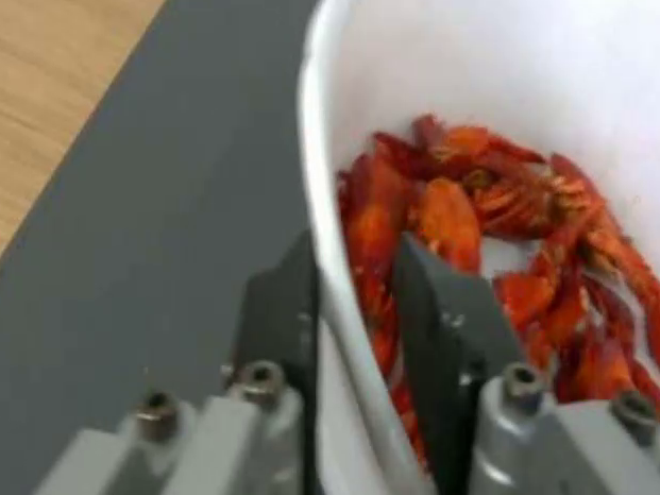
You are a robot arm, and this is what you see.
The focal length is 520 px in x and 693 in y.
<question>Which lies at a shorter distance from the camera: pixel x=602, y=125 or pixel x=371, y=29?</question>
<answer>Pixel x=371, y=29.</answer>
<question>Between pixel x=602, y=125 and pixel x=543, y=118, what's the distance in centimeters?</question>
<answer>2.2 cm.</answer>
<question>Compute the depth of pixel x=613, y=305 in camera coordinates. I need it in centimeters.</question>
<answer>21.5 cm.</answer>
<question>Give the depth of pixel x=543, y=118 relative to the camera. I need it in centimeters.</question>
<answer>21.9 cm.</answer>
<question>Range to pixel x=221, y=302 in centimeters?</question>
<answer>19.2 cm.</answer>
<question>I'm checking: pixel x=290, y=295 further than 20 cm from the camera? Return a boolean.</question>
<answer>False</answer>
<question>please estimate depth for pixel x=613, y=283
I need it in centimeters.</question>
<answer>21.9 cm.</answer>
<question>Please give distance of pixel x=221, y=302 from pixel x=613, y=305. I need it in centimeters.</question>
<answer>15.8 cm.</answer>
